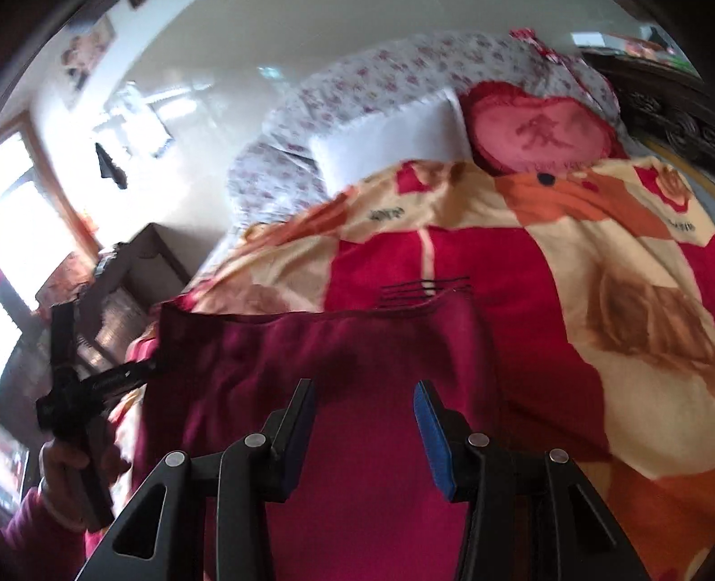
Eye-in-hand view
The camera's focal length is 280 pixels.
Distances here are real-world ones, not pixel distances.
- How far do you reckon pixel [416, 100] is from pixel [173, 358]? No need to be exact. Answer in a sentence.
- The distance from pixel [416, 100] to pixel [173, 358] is 759 mm.
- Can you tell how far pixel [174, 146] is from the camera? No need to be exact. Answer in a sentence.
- Measured from the camera, pixel [174, 146] is 1070 mm away.
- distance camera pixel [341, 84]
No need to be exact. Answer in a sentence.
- The distance from the camera to pixel [341, 84] is 634 mm.
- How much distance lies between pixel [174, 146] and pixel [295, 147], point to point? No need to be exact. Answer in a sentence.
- Pixel [295, 147] lies at a distance from pixel [174, 146] of about 878 mm.
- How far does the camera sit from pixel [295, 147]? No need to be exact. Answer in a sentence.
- Relative to the camera, pixel [295, 147] sits at a depth of 759 mm.
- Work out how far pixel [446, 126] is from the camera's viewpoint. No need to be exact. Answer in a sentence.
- The estimated depth of pixel [446, 126] from the camera is 549 mm.
